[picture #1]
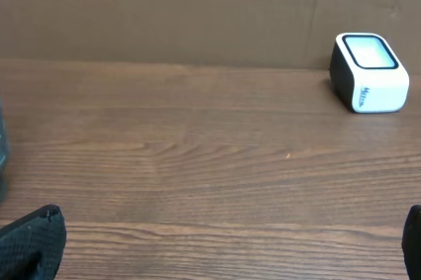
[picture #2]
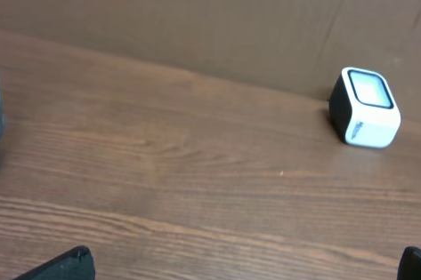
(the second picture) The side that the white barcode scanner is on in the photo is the right.
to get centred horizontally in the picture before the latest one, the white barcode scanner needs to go left.
